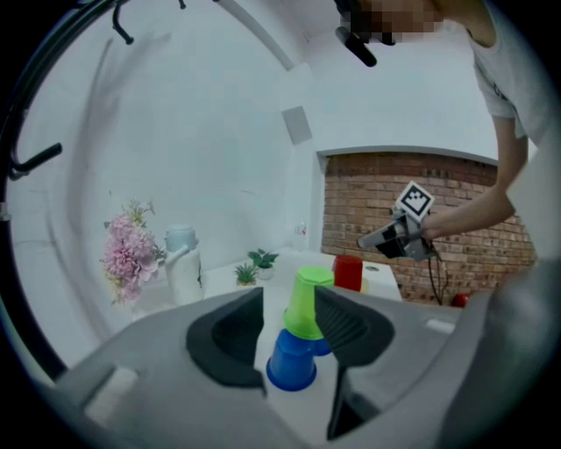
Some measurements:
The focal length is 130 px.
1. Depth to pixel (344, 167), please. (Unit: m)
Around 0.836 m
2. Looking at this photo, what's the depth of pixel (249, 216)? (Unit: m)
Around 0.579 m
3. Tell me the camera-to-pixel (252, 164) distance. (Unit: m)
Around 0.567 m
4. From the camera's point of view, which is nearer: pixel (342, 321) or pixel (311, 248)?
Pixel (342, 321)
